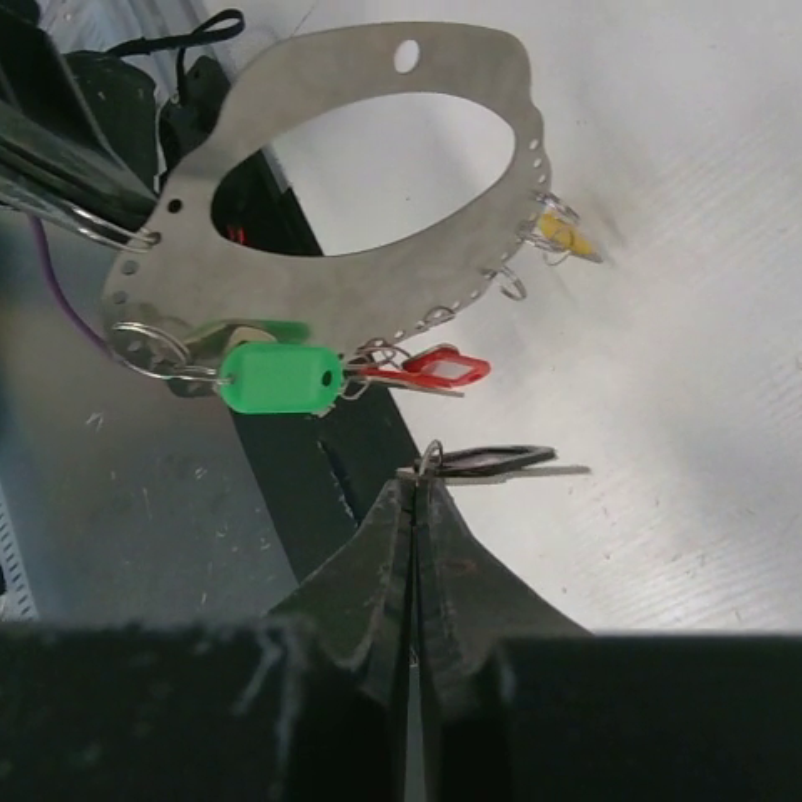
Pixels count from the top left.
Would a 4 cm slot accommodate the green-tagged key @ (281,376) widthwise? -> yes
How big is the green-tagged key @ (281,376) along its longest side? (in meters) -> 0.037
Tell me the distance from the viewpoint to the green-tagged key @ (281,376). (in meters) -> 0.216
